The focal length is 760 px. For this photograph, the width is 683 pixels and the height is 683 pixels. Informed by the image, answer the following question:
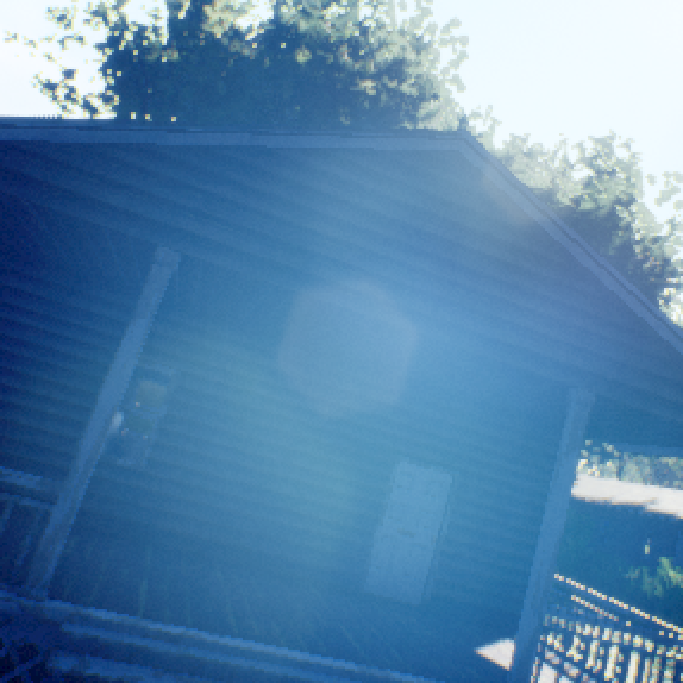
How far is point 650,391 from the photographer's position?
9.14 metres

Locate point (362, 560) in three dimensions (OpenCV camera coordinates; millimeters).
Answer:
(460, 3577, 13366)

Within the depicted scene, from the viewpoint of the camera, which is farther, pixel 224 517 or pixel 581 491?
pixel 581 491

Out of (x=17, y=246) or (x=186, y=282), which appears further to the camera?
(x=17, y=246)

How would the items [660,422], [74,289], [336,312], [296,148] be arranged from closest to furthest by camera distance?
[296,148] → [336,312] → [660,422] → [74,289]

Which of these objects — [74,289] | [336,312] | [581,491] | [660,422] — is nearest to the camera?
[336,312]

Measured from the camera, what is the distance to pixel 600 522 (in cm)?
4931

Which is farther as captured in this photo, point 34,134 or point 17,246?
point 17,246

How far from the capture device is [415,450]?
13667 millimetres

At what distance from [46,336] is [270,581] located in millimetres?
5071

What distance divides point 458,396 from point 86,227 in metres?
7.30

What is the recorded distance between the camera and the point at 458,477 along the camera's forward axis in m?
13.8

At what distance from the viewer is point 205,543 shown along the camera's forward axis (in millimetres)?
12902

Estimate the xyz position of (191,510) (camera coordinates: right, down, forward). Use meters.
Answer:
(-2.24, 2.56, 12.90)

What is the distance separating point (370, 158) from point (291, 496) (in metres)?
6.57

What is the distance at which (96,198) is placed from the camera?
26.3ft

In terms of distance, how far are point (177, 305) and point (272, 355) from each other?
5.84ft

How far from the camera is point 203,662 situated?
26.4 ft

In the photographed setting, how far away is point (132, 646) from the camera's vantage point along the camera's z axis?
7.50 meters

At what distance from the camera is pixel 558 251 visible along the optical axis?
8930mm

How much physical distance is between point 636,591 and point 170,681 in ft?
86.7

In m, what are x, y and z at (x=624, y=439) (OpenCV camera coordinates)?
(4.76, 1.61, 12.44)

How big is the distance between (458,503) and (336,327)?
5361mm
